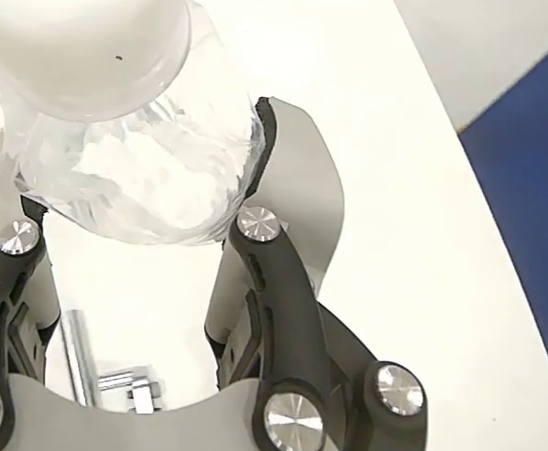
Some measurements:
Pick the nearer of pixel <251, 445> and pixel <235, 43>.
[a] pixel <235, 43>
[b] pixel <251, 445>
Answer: b
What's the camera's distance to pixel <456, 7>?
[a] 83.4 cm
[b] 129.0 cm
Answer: b
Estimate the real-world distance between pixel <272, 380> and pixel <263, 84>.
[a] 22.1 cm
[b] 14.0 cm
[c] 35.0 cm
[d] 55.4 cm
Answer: c
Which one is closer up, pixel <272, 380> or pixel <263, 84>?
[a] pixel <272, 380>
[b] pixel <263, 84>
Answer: a
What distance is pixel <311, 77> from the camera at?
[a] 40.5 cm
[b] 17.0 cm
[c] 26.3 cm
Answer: a
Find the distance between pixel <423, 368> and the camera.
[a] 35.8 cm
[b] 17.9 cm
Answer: a
